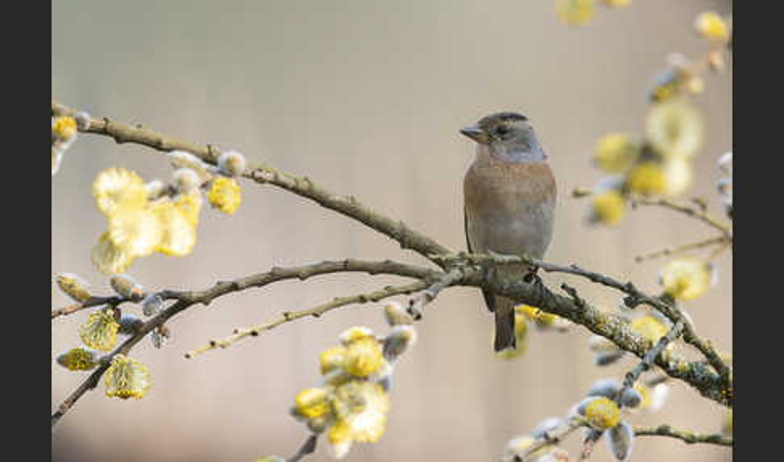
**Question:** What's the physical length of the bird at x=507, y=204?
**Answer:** ~13.5 centimetres.

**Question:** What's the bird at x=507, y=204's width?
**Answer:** ~5.1 centimetres.

